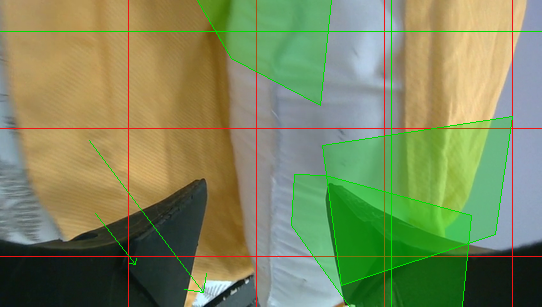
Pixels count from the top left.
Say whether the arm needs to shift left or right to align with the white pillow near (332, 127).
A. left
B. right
B. right
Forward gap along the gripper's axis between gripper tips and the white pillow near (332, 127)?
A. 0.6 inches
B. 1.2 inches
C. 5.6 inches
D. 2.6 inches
B. 1.2 inches
